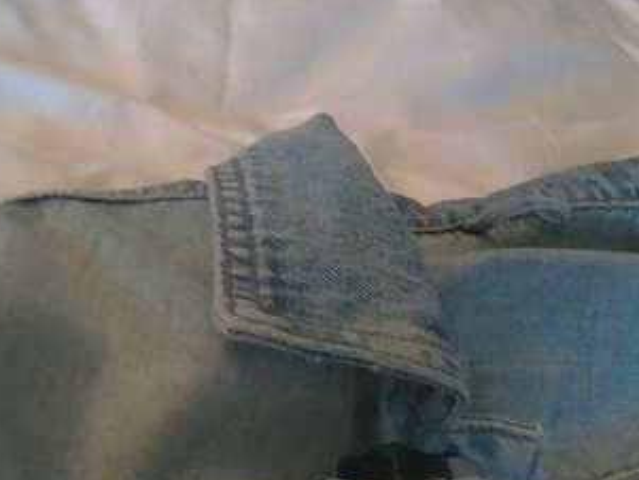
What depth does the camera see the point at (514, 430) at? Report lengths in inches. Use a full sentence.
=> Measured from the camera, the point at (514, 430) is 10.0in away.
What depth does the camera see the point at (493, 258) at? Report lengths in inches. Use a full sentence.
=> Measured from the camera, the point at (493, 258) is 9.8in away.
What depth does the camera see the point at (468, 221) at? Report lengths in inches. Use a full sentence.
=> Measured from the camera, the point at (468, 221) is 12.6in away.
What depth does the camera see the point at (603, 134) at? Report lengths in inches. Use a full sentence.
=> Measured from the camera, the point at (603, 134) is 19.1in away.
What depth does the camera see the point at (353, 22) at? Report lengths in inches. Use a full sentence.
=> Measured from the camera, the point at (353, 22) is 20.1in away.
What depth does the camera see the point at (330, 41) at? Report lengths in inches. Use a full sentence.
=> Measured from the camera, the point at (330, 41) is 19.2in away.
